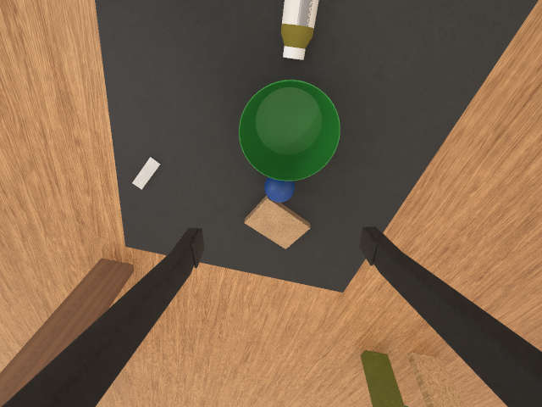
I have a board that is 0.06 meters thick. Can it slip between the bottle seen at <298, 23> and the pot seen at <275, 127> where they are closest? No.
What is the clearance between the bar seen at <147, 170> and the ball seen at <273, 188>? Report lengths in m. 0.21 meters.
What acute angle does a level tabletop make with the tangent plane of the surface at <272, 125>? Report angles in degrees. 0 deg.
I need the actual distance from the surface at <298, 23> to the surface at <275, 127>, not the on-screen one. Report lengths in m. 0.15 meters.
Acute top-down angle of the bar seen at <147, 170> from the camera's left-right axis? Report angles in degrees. 47 deg.
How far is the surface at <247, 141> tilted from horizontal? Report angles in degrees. 79 deg.
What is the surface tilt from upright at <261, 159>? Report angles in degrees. 12 deg.
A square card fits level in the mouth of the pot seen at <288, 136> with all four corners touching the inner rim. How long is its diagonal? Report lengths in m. 0.15 meters.
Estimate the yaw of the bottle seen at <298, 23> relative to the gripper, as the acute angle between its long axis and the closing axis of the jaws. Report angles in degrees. 84 deg.
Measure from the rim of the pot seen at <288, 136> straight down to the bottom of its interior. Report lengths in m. 0.07 meters.
